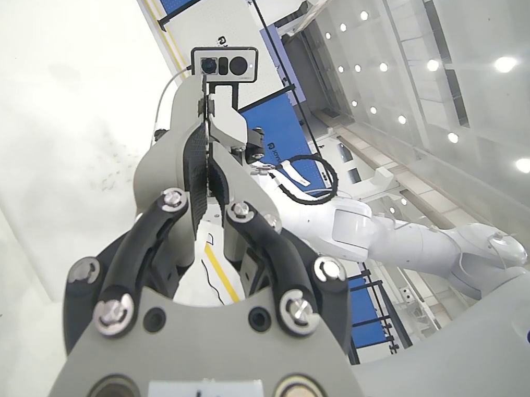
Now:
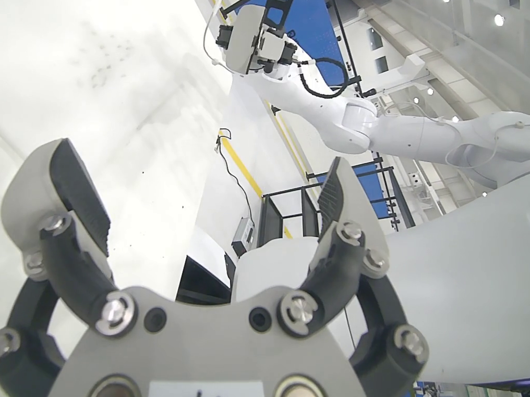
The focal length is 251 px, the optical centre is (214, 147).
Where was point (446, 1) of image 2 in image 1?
[403, 123]
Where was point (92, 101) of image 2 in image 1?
[99, 203]
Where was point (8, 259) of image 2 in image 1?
out of view
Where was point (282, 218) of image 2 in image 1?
hidden
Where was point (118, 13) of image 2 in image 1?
[131, 127]
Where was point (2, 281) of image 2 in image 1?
out of view
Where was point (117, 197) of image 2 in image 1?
hidden
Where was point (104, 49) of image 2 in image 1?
[116, 156]
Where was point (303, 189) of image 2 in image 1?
hidden
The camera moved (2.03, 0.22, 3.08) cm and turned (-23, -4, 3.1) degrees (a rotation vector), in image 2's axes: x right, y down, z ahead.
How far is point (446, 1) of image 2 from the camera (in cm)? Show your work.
Match in image 1: (403, 123)
Lens distortion: too large to triangulate
Depth ≈ 509.5 cm
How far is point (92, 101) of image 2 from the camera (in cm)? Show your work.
Match in image 1: (99, 203)
Lens distortion: small
With the camera's turn undone = (99, 203) rotated by (23, 4, -3.1) degrees = (121, 106)
Shift in x = 121 − 92 = 29 px
Pixels from centre = 121 − 214 = -93 px
Depth = (focal length × move right − pixels from centre × move ahead) ÷ shift = (251 × 2.03 − (-93) × 3.08) ÷ 29 = (509.53 − (-286.44)) ÷ 29 = 795.97 ÷ 29 = 27.4 cm
